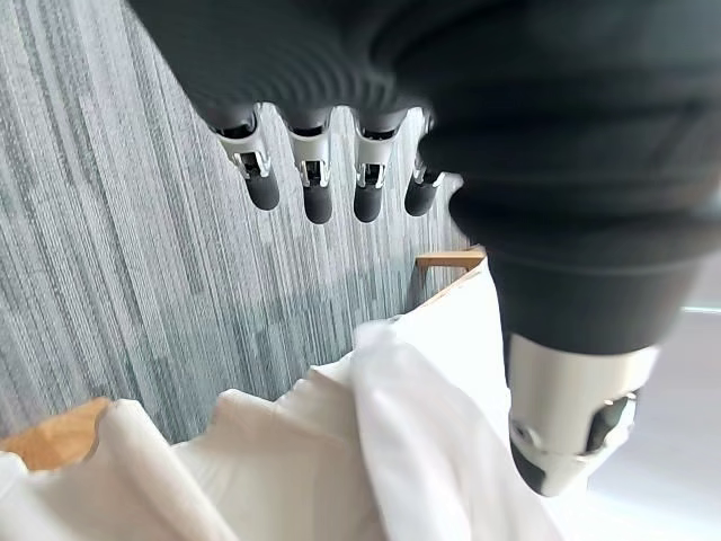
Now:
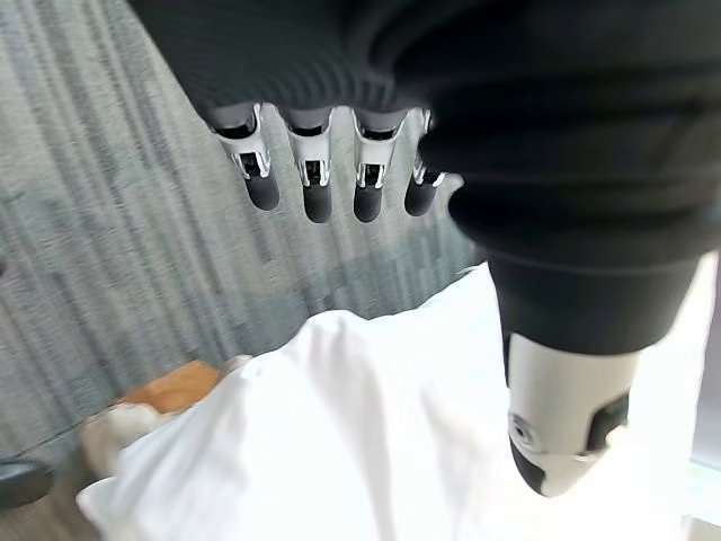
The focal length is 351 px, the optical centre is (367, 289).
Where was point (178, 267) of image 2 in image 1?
[93, 293]
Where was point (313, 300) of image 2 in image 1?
[244, 335]
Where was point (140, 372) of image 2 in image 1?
[35, 408]
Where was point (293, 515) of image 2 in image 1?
out of view
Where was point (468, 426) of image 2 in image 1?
[395, 477]
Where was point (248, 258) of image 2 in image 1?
[176, 287]
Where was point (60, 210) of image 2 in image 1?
out of view
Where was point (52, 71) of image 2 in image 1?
out of view
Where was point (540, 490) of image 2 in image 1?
on the gripper
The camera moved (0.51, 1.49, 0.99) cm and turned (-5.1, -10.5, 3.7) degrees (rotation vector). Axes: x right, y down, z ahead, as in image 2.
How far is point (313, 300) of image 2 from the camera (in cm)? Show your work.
Match in image 1: (244, 335)
Lens distortion: small
Corrected for the turn = (244, 335) rotated by (5.1, 10.5, -3.7) degrees = (315, 308)
Shift in y = 308 − 300 = 8 px, too small to triangulate
Depth ≈ 78.9 cm
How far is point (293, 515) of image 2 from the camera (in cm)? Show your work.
Match in image 1: out of view, so can't triangulate
Depth ≈ 23.8 cm
